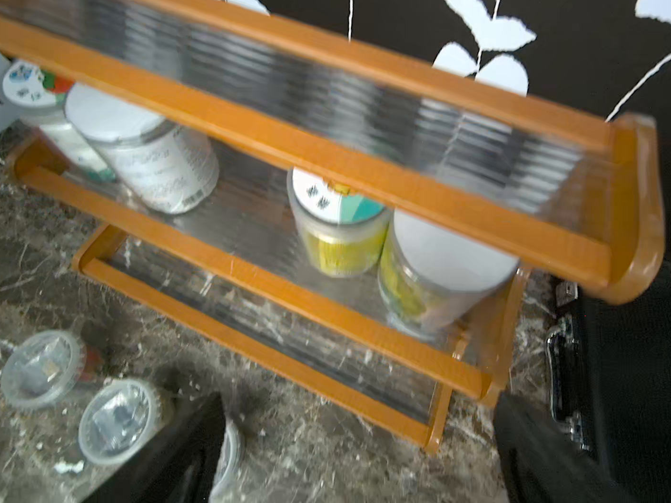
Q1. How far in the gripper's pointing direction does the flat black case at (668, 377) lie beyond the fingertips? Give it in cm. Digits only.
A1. 18.4

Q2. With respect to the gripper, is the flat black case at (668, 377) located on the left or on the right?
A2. right

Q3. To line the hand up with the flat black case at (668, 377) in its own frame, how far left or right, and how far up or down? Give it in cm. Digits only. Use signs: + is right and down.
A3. 34.2, 20.7

